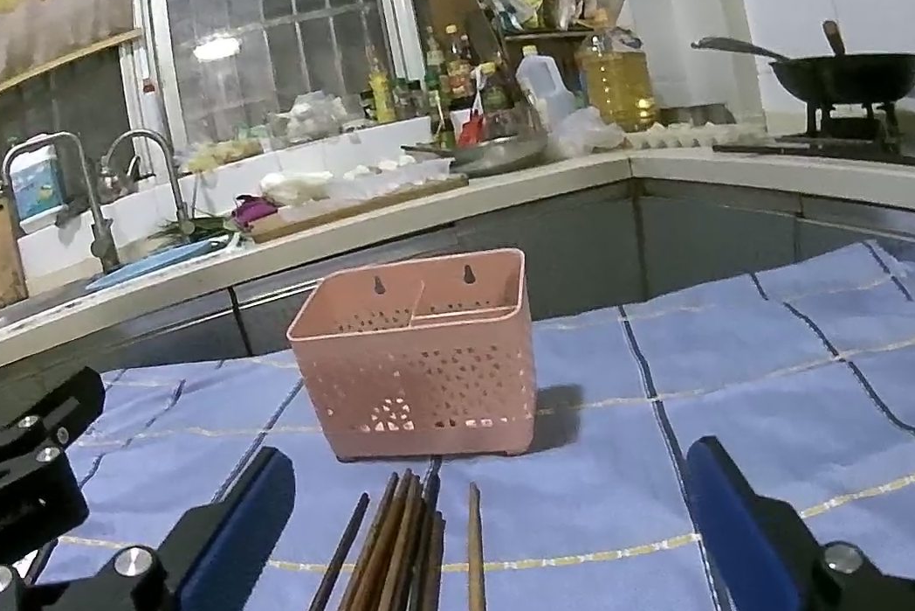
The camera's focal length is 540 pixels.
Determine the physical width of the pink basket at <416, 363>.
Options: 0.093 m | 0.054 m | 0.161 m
0.161 m
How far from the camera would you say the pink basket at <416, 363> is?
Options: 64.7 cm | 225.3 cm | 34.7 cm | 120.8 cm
34.7 cm
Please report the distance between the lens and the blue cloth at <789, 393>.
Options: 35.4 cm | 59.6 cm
35.4 cm
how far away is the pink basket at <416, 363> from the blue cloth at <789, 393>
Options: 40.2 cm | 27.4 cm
27.4 cm
